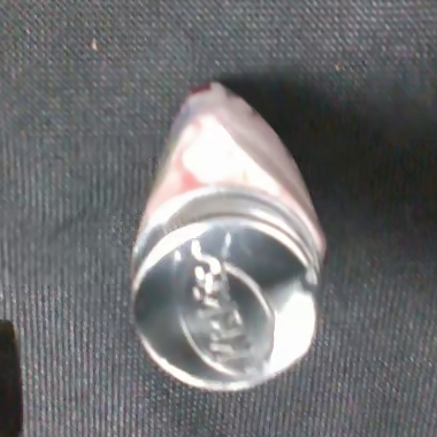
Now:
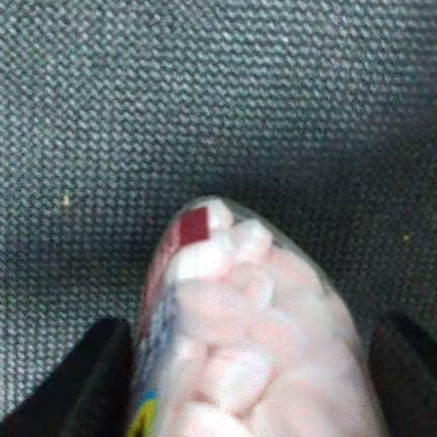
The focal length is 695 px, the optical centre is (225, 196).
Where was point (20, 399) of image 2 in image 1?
[67, 215]
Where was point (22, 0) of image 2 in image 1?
out of view
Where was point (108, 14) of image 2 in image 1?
out of view
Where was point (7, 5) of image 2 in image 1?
out of view
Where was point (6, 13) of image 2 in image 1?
out of view
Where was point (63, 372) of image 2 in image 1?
on the gripper
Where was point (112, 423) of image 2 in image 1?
on the gripper
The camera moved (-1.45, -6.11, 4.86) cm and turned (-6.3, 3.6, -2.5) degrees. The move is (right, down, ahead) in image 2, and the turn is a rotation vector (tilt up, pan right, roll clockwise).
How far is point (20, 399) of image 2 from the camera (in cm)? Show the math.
Match in image 1: (67, 215)
Lens distortion: small
Corrected for the turn = (67, 215) rotated by (6.3, -3.6, 2.5) degrees = (21, 130)
Shift in y = 130 - 399 = -269 px
Pixels from centre = 130 - 196 = -66 px
Depth = (focal length * move down - pixels from centre * move ahead) / shift = (695 * (-6.11) - (-66) * 4.86) / (-269) = (-4246.45 - (-320.76)) / (-269) = -3925.69 / (-269) = 14.6 cm
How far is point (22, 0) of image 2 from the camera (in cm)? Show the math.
Match in image 1: out of view, so can't triangulate
Depth by eye ~ 11.4 cm
